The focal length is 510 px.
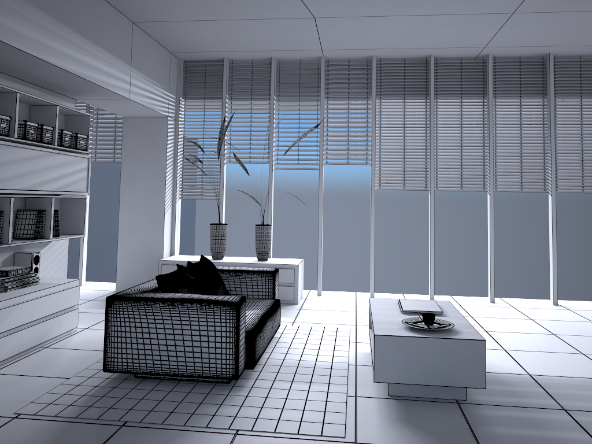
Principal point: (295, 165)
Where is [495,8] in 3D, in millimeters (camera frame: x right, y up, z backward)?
(1918, 1501, -4892)

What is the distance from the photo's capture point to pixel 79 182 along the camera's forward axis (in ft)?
16.4

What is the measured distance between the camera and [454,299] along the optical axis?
249 inches

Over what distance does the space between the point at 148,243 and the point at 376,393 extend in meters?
4.04

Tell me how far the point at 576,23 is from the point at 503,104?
4.53ft

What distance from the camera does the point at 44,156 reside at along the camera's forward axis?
4.43 metres

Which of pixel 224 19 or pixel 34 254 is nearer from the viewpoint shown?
pixel 34 254

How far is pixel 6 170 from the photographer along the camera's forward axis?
396cm

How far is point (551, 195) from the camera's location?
242 inches

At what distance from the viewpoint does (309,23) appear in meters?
5.39

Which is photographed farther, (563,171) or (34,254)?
(563,171)

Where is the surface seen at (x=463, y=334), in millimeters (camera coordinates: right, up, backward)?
(1022, -1033, -3112)

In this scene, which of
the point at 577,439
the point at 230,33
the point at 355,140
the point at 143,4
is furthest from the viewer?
the point at 355,140

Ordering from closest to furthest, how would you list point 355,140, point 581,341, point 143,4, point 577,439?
point 577,439
point 581,341
point 143,4
point 355,140

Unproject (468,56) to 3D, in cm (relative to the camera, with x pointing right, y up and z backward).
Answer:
(220, 138, -651)

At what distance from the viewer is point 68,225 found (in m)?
5.16

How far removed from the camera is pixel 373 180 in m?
6.40

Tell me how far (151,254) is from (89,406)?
3.58 metres

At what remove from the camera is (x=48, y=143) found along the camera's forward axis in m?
4.51

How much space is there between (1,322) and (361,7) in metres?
3.98

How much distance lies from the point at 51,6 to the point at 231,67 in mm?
3230

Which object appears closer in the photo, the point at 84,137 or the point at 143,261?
the point at 84,137

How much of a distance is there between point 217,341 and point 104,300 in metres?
3.22
